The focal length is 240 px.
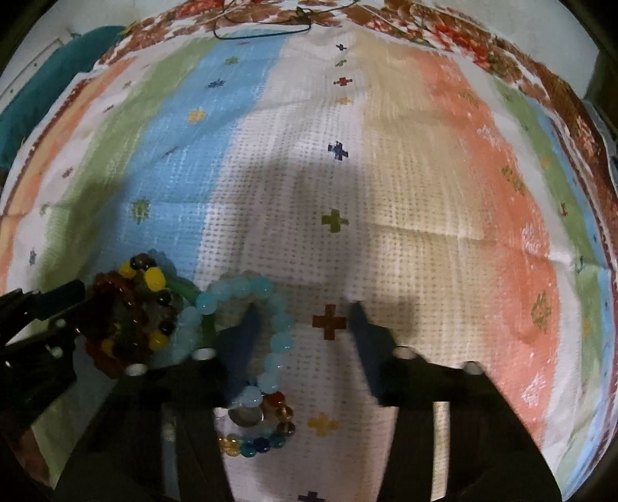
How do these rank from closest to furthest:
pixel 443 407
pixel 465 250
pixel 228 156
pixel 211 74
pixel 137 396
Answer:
1. pixel 137 396
2. pixel 443 407
3. pixel 465 250
4. pixel 228 156
5. pixel 211 74

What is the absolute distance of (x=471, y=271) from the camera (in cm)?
13.4

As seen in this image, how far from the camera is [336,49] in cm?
23.5

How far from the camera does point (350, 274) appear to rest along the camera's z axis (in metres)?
0.13

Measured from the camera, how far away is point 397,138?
0.17 m

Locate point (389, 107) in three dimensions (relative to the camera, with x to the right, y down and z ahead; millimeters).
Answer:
(79, -140, 190)

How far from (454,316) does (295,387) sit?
10.2 centimetres

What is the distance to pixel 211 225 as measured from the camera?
14.0 centimetres

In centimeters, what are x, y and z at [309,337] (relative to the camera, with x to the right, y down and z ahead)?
(0.1, 4.5, 11.9)

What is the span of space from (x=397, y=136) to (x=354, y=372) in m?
0.18

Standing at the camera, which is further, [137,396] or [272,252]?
[272,252]

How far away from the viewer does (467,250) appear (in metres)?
0.14

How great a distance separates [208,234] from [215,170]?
0.05m

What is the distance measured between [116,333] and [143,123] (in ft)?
0.70

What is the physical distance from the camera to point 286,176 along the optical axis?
15.2 cm

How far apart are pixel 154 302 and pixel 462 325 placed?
19.2 cm

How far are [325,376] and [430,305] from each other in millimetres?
73

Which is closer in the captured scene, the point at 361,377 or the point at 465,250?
the point at 361,377

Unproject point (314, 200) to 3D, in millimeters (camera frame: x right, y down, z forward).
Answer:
(4, -32, 146)

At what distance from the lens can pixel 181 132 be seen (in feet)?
0.57

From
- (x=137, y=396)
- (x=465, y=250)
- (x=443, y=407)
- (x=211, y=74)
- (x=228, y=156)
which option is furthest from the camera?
(x=211, y=74)

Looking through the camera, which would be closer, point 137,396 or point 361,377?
point 137,396

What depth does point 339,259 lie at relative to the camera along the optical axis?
133mm
